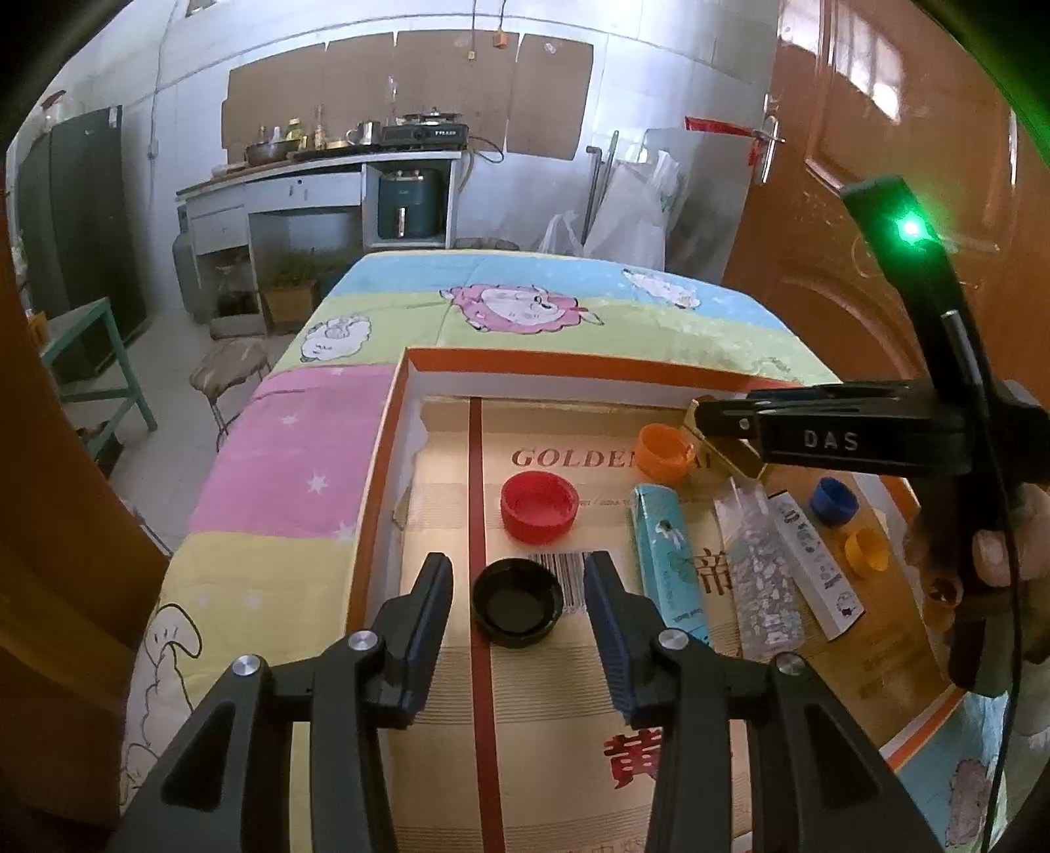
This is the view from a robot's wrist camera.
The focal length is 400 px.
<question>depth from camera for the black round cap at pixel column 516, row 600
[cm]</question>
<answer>13.4cm</answer>
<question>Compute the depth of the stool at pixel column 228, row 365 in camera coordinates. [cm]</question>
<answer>85.6cm</answer>
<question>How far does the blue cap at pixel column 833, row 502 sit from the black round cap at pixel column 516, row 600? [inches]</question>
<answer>6.9in</answer>
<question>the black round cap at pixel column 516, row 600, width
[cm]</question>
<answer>3.1cm</answer>
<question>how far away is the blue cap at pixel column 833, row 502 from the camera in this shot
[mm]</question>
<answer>169mm</answer>
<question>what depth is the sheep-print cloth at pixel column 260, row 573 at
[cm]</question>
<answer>12.8cm</answer>
